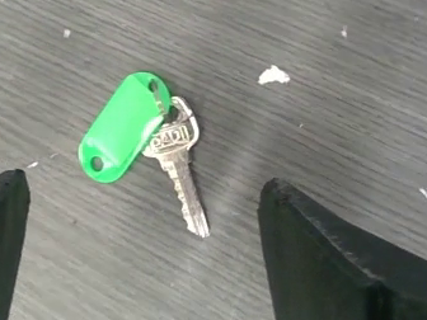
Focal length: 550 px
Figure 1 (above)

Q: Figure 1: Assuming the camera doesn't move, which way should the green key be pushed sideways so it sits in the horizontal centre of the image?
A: right
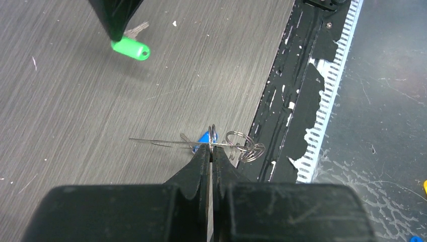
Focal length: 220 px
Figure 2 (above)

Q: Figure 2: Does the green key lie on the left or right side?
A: left
